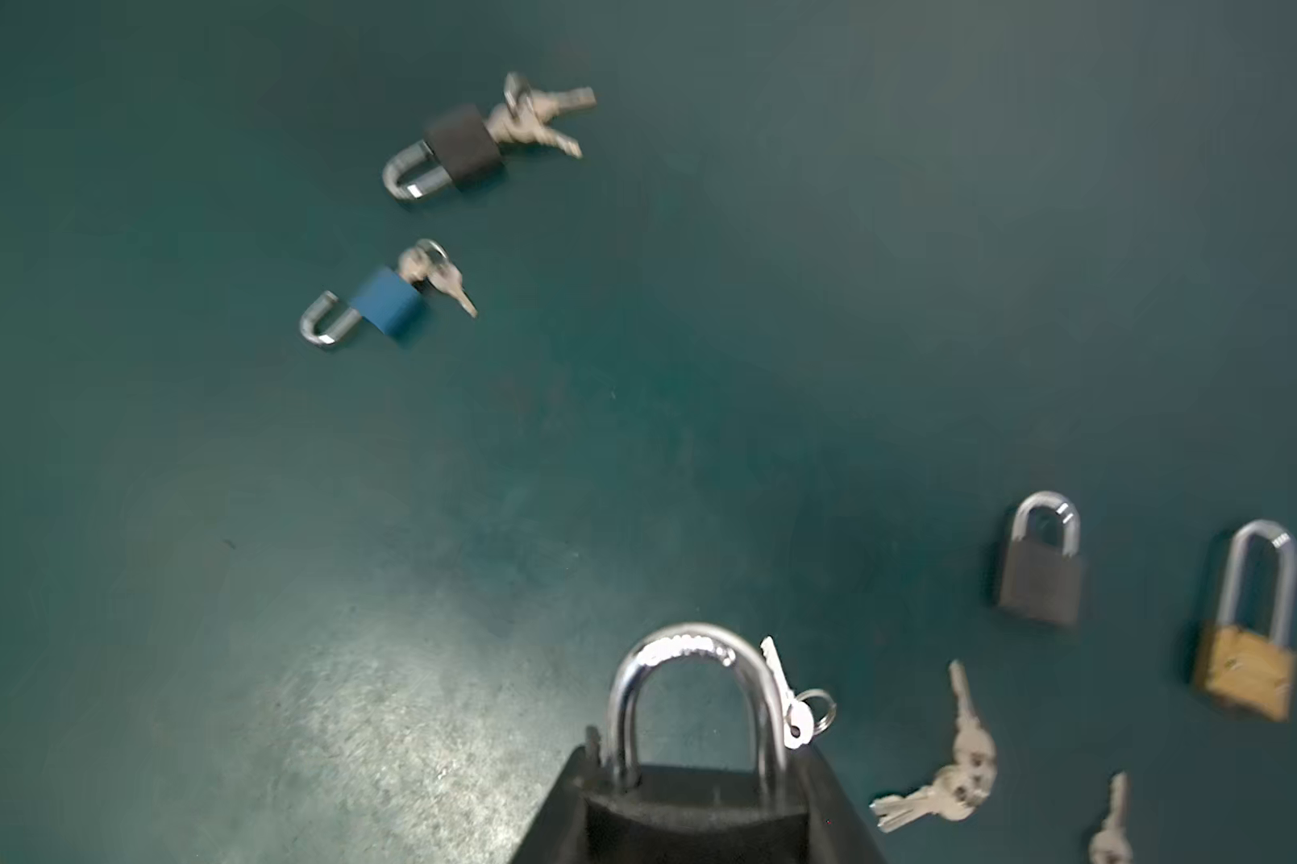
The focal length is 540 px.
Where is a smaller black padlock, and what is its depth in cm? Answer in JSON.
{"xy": [1041, 569], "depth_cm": 22.4}
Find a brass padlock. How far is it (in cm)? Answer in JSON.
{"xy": [1245, 666], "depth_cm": 21.4}
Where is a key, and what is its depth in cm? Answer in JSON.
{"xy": [971, 743], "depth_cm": 21.6}
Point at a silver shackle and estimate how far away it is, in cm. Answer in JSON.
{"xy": [708, 642], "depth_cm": 8.2}
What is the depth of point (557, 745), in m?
0.220
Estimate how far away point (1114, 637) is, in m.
0.228
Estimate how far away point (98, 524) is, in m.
0.243
